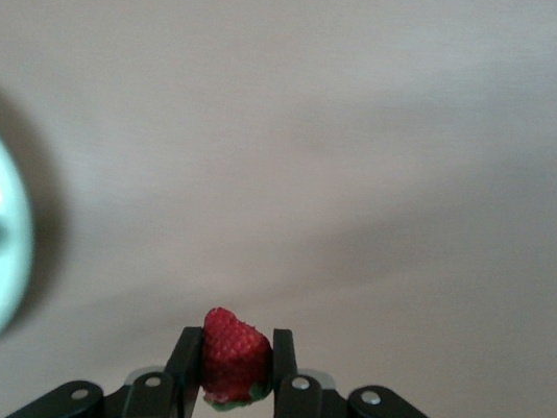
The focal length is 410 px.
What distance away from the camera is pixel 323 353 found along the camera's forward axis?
27.5 centimetres

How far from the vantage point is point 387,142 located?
254 mm

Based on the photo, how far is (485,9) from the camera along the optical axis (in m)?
0.244

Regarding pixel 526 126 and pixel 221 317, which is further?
pixel 526 126

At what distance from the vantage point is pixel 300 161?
253mm

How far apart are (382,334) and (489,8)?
213 mm

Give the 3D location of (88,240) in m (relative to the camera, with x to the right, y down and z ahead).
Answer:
(-0.123, 0.020, 0.255)

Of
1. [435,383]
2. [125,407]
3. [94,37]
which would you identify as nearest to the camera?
[125,407]

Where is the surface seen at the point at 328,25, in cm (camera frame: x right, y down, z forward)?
(2.9, -10.9, 24.1)

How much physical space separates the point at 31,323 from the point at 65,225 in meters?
0.073

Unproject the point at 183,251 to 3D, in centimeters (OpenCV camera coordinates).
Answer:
(-6.2, 2.8, 25.9)

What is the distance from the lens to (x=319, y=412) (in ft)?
0.343

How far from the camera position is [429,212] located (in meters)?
0.262

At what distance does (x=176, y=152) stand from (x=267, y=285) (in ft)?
0.338

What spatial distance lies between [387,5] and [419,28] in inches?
0.93

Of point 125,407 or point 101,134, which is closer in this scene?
point 125,407

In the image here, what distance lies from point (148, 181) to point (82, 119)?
5.5cm

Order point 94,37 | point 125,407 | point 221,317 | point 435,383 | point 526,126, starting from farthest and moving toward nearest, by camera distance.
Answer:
1. point 435,383
2. point 526,126
3. point 94,37
4. point 221,317
5. point 125,407

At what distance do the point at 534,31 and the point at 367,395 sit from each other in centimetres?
24.5

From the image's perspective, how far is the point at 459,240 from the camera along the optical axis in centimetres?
26.6

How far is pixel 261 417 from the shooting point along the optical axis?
28.1cm

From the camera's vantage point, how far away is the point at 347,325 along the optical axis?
0.272 meters

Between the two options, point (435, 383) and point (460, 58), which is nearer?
point (460, 58)
